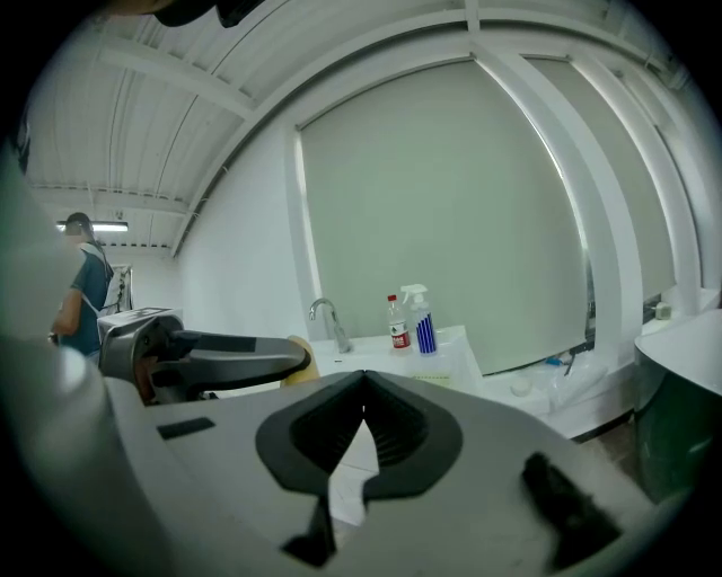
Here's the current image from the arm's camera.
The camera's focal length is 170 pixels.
[request] is the camera less than 60 cm away from point 354,328
Write 1 for yes and 0 for no.
[reply] 0
[request] Relative to the camera, is point 454,344 farther off than point 324,148? Write 1 for yes and 0 for no.
[reply] 0
[request] What depth would a depth sensor at the camera report for point 436,262?
[reply] 80.8 cm
[request] Let me know the depth of point 234,372.
[reply] 8.5 cm
[request] Point 415,365 and point 216,329: which is further from the camera?
[reply] point 216,329
[request] How far from point 234,372 is point 324,148?
[reply] 146.6 cm
[request] Determine the distance from point 216,329 to point 454,344.
[reply] 217.4 cm
[request] In three-dimensional space, how far apart are point 354,328 and point 415,365?
[reply] 54.0 cm
